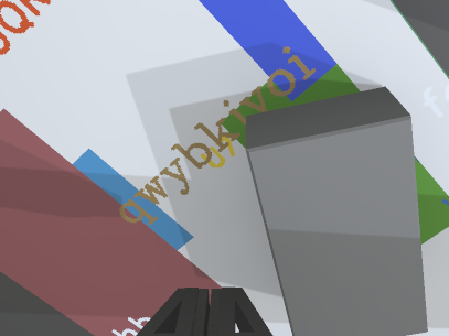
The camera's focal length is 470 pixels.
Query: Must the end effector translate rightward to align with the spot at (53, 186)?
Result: No.
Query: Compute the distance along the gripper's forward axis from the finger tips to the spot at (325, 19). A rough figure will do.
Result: 1 inch.
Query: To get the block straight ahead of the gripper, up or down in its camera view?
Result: Up.
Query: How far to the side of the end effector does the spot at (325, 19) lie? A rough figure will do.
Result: Right: 1 inch.
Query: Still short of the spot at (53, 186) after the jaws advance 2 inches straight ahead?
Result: No.
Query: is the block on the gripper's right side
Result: Yes.
